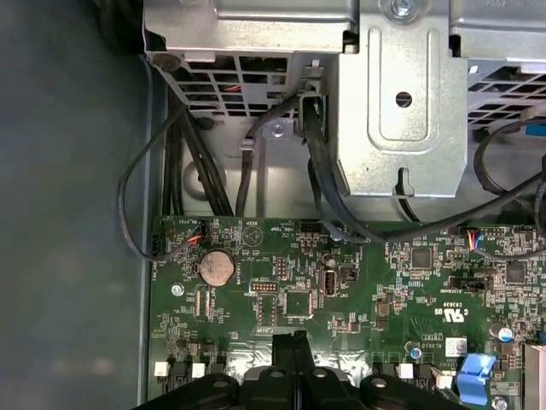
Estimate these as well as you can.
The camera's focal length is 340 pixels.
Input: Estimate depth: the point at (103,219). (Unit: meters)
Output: 0.151 meters
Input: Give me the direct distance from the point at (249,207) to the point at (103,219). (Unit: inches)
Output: 3.6 inches
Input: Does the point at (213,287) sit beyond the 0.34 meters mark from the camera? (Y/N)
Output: N
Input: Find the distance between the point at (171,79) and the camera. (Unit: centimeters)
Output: 15.5 centimeters
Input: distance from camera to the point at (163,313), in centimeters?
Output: 20.2 centimeters
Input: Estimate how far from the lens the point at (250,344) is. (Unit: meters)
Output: 0.201 meters
